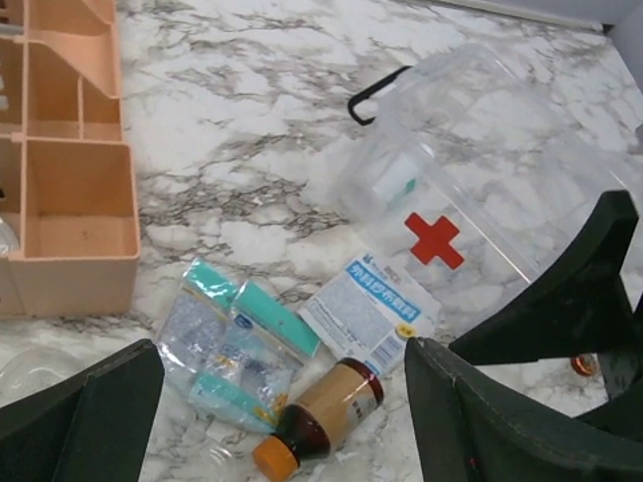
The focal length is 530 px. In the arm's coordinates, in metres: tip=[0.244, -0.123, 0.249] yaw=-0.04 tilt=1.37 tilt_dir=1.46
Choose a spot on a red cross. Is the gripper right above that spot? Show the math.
Red cross: at (434, 237)
Spot straight below the gripper: (176, 468)
Gap right in the image ≈ 0.177 m
Gap up in the image ≈ 0.175 m
Image right, in the arm's axes = (cos(yaw), sin(yaw)) = (cos(-0.04), sin(-0.04)) = (0.999, -0.040)
Image up, in the arm's axes = (-sin(yaw), cos(yaw)) = (0.040, 0.999)
Move = gap right × image right + gap up × image up = 0.177 × (0.999, -0.040) + 0.175 × (0.040, 0.999) = (0.184, 0.168) m
Goal = tip + move = (0.244, -0.123) + (0.184, 0.168) = (0.428, 0.045) m
Distance to move = √(0.184² + 0.168²) = 0.249 m
Lined up (within 0.02 m)? 0.249 ≥ 0.02, so no
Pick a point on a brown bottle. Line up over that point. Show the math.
Brown bottle: at (316, 423)
Spot straight below the gripper: (176, 468)
Gap right in the image ≈ 0.082 m
Gap up in the image ≈ 0.026 m
Image right, in the arm's axes = (cos(yaw), sin(yaw)) = (cos(-0.04), sin(-0.04)) = (0.999, -0.040)
Image up, in the arm's axes = (-sin(yaw), cos(yaw)) = (0.040, 0.999)
Move = gap right × image right + gap up × image up = 0.082 × (0.999, -0.040) + 0.026 × (0.040, 0.999) = (0.083, 0.023) m
Goal = tip + move = (0.244, -0.123) + (0.083, 0.023) = (0.327, -0.100) m
Distance to move = √(0.083² + 0.023²) = 0.086 m
Lined up already (within 0.02 m)? 0.086 ≥ 0.02, so no
